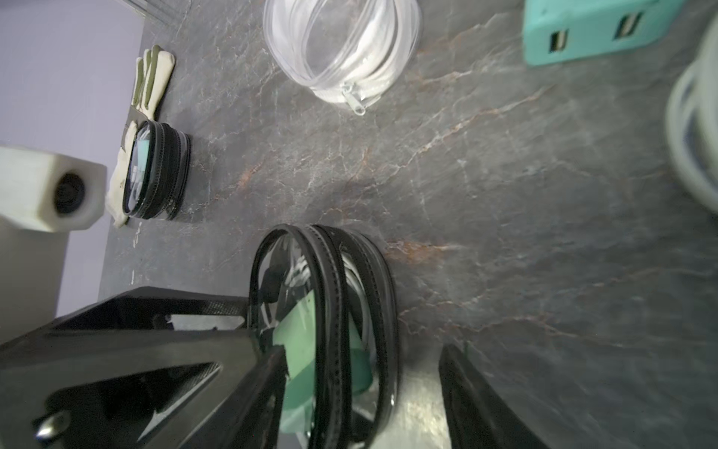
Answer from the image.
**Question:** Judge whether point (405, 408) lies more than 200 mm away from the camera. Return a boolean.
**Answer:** false

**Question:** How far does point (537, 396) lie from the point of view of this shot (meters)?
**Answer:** about 0.094 m

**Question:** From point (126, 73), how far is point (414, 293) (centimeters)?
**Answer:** about 68.4 cm

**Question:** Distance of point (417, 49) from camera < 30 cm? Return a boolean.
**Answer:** true

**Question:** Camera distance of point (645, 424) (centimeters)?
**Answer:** about 7.9 cm

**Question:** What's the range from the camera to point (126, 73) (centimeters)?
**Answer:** about 49.4 cm

